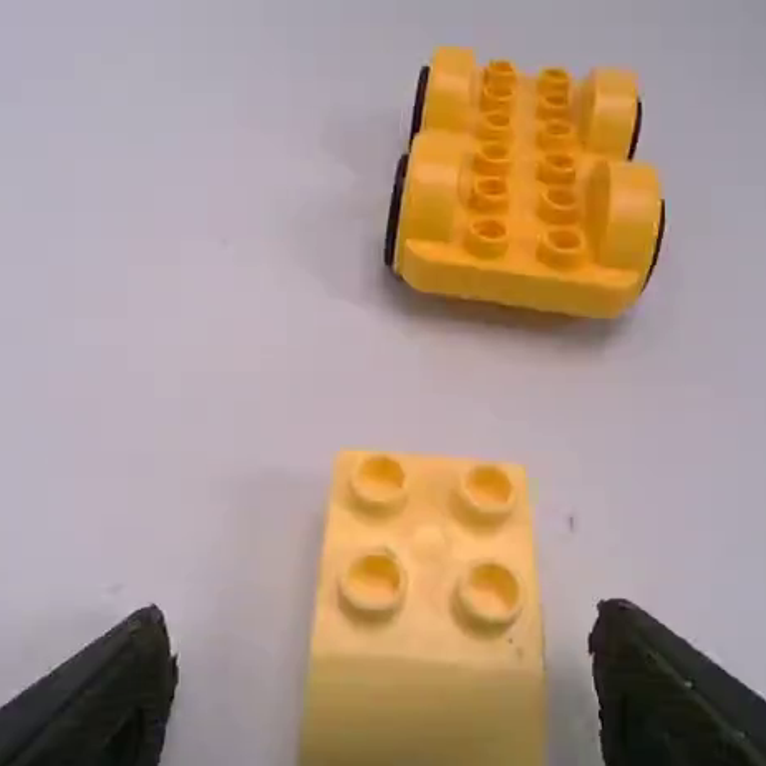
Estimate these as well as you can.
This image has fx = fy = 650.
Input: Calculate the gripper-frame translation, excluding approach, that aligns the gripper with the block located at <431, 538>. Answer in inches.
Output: 0.3 inches to the right; 0.7 inches up
